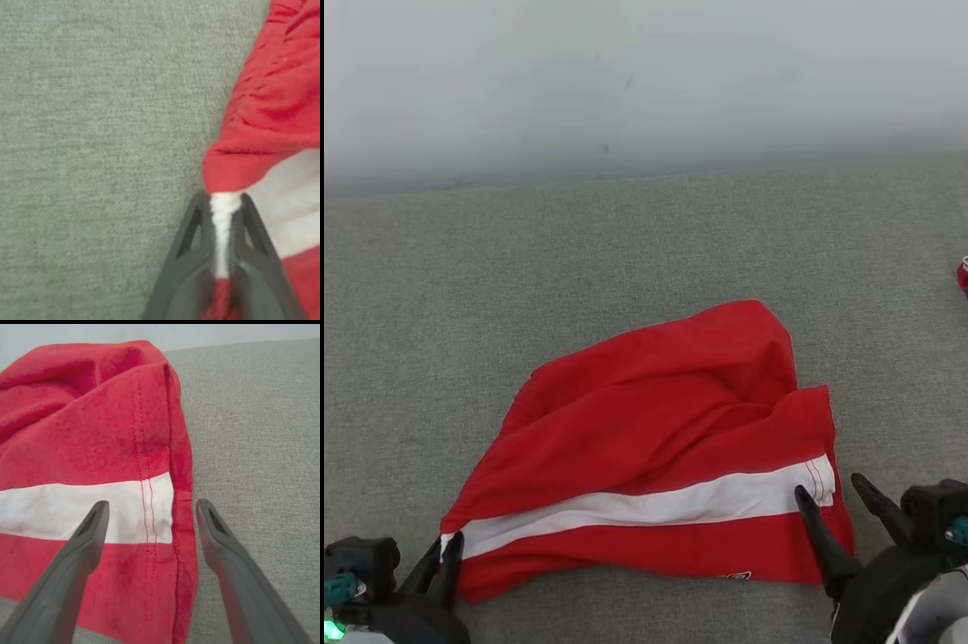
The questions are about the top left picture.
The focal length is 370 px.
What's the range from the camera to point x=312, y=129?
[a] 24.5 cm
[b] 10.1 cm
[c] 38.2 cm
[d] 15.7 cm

b

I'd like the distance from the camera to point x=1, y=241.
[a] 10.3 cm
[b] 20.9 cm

a

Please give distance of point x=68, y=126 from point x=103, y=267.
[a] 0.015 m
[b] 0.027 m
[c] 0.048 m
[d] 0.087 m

c

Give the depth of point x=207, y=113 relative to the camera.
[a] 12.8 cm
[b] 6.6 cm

a

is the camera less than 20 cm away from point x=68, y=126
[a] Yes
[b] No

a

